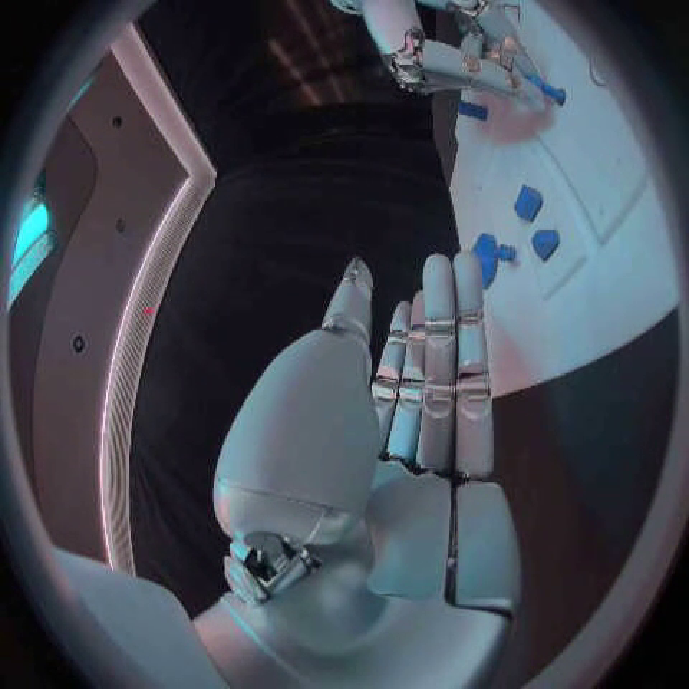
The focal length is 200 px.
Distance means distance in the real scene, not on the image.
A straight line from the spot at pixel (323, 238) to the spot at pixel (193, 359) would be 826 millimeters long.
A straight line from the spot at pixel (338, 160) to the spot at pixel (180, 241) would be 1231 millimeters long.
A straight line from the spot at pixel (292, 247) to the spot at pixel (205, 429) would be 810 millimeters long.
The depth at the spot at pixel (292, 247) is 907 millimeters.
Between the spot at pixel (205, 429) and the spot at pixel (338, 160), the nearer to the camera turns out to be the spot at pixel (205, 429).
